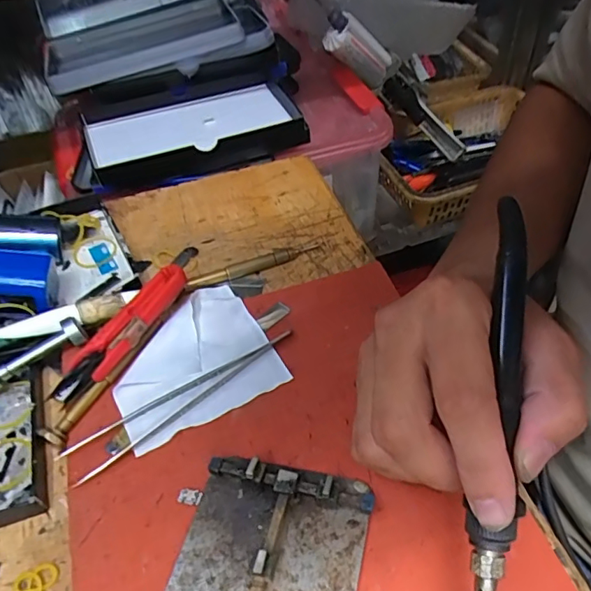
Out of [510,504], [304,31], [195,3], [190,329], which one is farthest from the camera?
[304,31]

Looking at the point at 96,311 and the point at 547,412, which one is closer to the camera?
the point at 547,412

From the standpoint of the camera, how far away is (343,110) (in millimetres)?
541

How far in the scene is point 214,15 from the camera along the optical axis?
0.54 metres

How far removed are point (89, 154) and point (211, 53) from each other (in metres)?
0.14

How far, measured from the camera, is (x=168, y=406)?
275mm

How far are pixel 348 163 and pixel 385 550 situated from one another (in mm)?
380

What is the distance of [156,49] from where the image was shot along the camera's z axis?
0.47 metres

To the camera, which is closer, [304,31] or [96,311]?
[96,311]

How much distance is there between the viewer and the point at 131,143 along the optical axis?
1.600 ft

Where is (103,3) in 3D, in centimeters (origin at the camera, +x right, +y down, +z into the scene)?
(-18.7, -28.6, 55.4)

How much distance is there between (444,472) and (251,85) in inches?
17.02

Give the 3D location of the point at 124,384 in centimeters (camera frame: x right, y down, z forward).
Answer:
(-9.2, 5.0, 28.5)

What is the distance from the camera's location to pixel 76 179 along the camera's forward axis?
0.47m

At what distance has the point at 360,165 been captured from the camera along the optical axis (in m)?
0.53

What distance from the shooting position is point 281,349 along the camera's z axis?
29.8 centimetres

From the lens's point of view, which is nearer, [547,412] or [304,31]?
[547,412]

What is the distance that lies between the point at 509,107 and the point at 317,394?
2.015ft

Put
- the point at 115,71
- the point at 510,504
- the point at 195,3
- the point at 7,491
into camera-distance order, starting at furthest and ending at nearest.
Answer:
the point at 195,3 → the point at 115,71 → the point at 7,491 → the point at 510,504

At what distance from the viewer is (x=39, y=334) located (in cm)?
30.2

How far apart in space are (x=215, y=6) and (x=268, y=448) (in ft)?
1.52

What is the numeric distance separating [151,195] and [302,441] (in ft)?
0.79

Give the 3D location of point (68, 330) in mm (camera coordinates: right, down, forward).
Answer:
(-125, 21, 296)
